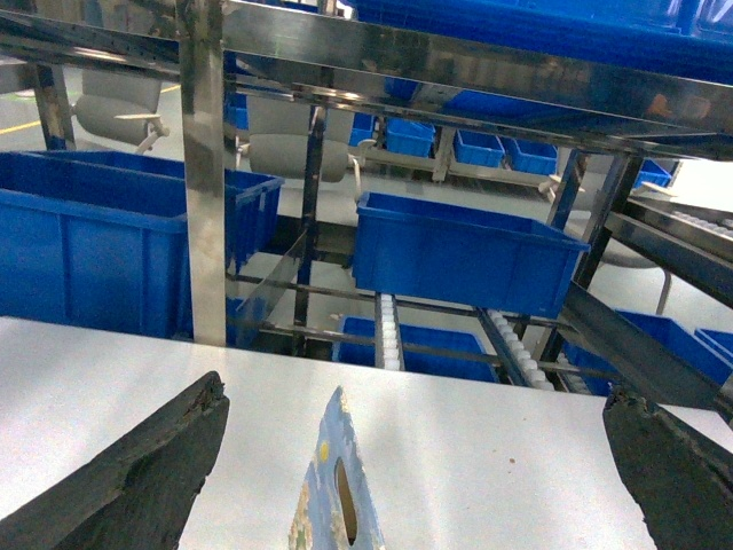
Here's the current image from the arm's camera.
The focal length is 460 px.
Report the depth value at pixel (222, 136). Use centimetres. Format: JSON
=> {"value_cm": 41.5}
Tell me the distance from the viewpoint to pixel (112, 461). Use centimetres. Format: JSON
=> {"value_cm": 7.2}
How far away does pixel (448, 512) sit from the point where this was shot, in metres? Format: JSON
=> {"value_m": 0.390}
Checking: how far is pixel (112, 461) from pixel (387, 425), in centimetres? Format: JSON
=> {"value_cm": 41.6}
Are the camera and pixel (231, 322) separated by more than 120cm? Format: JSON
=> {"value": false}
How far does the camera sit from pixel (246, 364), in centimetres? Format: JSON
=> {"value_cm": 51.0}
